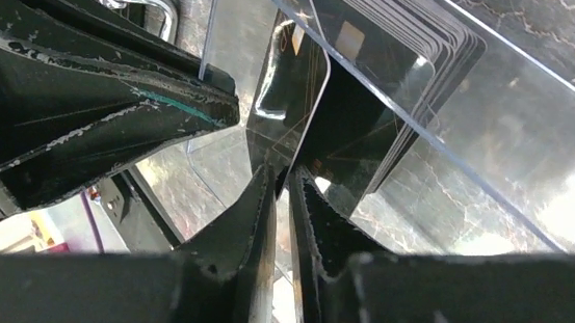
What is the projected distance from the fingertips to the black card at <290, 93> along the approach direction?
0.018 meters.
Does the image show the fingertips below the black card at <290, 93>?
Yes.
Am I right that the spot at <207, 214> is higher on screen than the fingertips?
No.
